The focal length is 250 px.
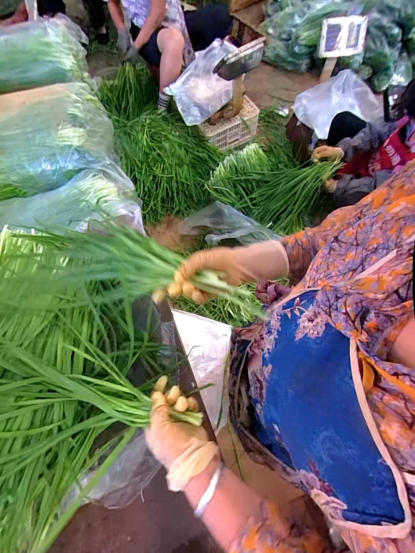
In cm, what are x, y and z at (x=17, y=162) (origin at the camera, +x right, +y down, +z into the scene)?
(-74.9, -44.8, 97.9)

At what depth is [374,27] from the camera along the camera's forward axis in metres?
1.49

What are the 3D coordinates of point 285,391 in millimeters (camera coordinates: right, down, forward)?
(87, 128, 278)

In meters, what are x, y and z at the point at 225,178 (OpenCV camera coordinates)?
(0.090, -0.479, 1.212)

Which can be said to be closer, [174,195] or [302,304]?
[302,304]

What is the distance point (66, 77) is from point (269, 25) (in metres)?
1.35

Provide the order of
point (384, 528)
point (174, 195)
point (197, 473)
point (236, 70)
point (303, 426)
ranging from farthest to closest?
point (174, 195) > point (236, 70) > point (197, 473) > point (303, 426) > point (384, 528)

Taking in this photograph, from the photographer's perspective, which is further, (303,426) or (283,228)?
(283,228)

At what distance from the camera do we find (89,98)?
1123mm

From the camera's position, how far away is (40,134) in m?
1.01

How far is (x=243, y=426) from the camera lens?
0.50 meters

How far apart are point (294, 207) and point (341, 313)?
1.06 meters

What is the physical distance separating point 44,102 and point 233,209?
2.988 ft

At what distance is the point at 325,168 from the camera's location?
1.13 m

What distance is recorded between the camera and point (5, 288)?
1.516 feet

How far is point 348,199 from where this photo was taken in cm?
112.1

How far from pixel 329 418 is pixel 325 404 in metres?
0.01

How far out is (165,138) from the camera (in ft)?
4.82

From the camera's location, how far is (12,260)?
1.618 ft

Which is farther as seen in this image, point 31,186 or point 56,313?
point 31,186

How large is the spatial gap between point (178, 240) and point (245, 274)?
1.08m

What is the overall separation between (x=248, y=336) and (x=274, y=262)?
208 mm

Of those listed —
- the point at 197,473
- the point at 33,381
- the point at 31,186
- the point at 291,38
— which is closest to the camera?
the point at 197,473
